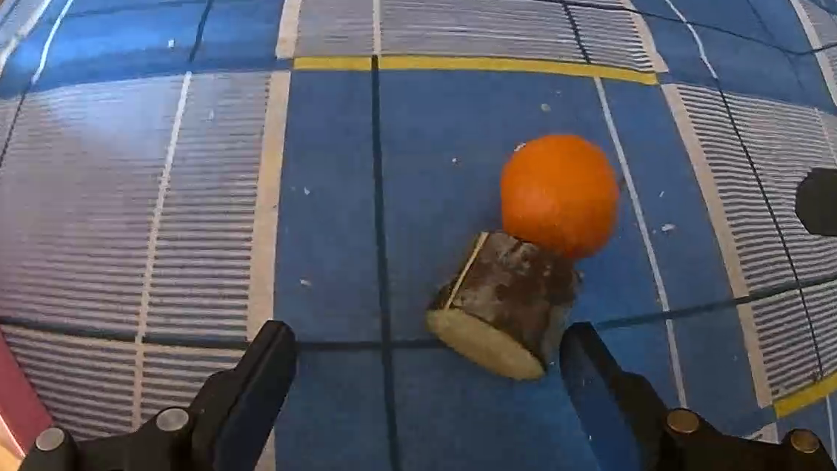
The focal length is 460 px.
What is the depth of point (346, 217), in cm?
14.3
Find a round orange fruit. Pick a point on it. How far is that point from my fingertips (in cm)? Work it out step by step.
Where the fingertips would meet: at (426, 324), depth ≈ 13.1 cm
Round orange fruit: at (559, 202), depth ≈ 12.2 cm
Ahead = object depth - fingertip depth = 12.2 - 13.1 = -0.9 cm
Right of the fingertips ≈ 3.7 cm
Down from the fingertips ≈ -3.6 cm
Straight-line distance = √(ahead² + right² + down²) = √((-0.9)² + 3.7² + (-3.6)²) = 5.2 cm
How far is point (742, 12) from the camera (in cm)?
23.5
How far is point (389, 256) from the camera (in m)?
0.14
